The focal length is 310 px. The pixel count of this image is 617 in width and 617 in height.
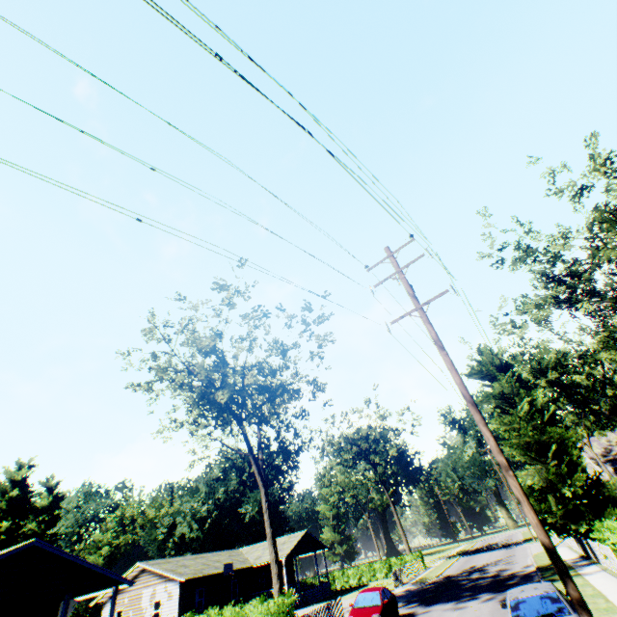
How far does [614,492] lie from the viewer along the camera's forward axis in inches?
801

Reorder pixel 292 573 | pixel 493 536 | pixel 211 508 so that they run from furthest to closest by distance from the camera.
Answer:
pixel 493 536 > pixel 211 508 > pixel 292 573

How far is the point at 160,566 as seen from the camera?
30.1 meters

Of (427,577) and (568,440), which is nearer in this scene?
(568,440)

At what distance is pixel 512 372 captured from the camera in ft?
90.0

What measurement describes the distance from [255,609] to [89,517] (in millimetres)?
88065

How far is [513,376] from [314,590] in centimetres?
3354

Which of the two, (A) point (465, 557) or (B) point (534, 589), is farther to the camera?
(A) point (465, 557)

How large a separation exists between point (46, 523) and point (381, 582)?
53934mm

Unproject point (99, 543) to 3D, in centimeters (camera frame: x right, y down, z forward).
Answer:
(-4529, 5094, 6694)

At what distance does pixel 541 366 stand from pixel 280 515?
4975cm

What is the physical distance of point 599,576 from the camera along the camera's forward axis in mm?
15828

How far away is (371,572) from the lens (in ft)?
137

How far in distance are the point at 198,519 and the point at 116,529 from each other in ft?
159

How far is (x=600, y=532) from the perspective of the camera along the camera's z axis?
54.2 feet

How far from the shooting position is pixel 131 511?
200 feet

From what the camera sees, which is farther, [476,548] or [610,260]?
[476,548]

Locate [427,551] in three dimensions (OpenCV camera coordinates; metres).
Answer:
(29.55, 60.41, 76.56)

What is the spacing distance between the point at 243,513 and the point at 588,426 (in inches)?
2207

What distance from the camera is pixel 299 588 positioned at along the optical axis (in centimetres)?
3428

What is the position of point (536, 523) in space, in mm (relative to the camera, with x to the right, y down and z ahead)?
(4593, 4341, 6215)

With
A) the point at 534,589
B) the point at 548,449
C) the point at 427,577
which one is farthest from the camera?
the point at 427,577

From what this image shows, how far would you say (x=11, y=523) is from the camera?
43.9 metres
